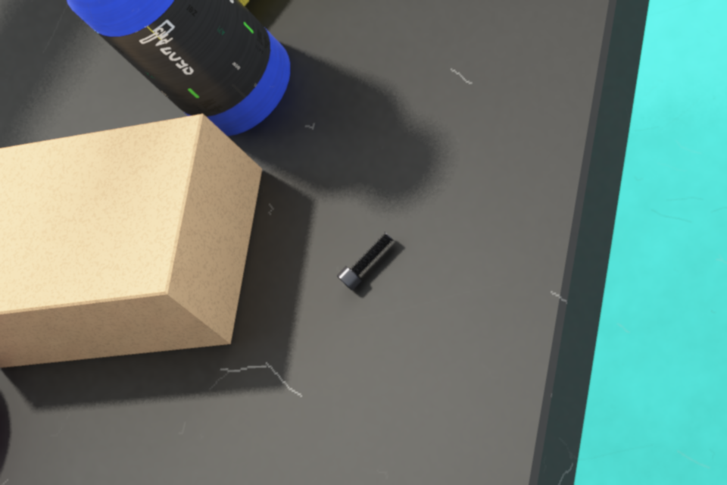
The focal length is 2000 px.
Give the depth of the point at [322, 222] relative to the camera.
Relative to the camera, the point at [322, 222] sits at a depth of 72.8 cm.
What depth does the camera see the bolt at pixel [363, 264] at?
The camera sees the bolt at pixel [363, 264] at a depth of 70.3 cm.
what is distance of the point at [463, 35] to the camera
In this image, the depth of the point at [463, 35] is roughly 73.6 cm.
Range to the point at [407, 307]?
The camera is separated from the point at [407, 307] by 69.1 cm.
